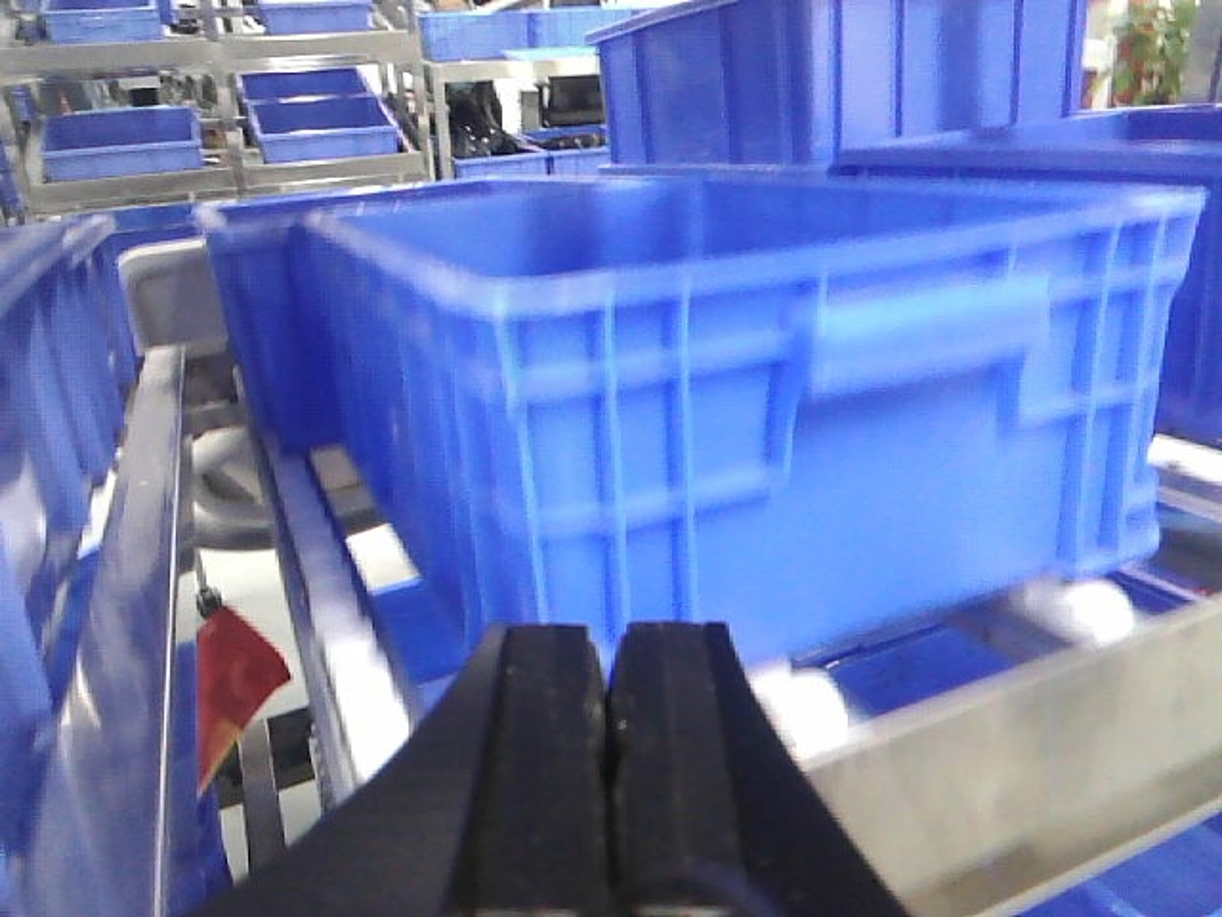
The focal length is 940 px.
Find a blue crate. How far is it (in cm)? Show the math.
Pixel: (711, 81)
Opposite edges: (604, 81), (1079, 81)
Size in pixels = 1079 - 604 = 475 px
Real size ~ 53.2 cm
Distance from the camera = focal length * real size / size in pixels = 940 * 53.2 / 475 = 105.3 cm
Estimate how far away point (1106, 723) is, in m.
0.32
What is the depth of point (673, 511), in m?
0.32
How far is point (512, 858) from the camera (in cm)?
7.6
